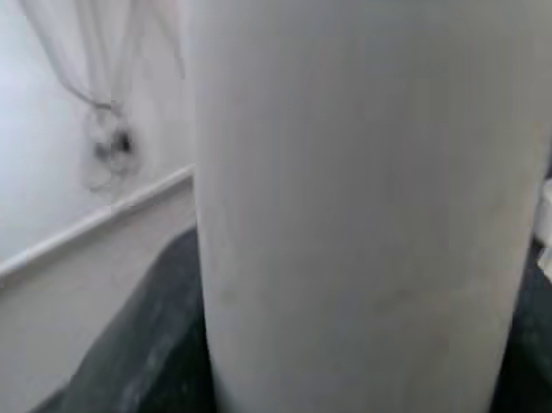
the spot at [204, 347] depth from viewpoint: 6.2 cm
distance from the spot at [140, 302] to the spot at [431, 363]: 3.4 cm
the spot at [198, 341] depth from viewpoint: 6.2 cm
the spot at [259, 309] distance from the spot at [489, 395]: 2.9 cm
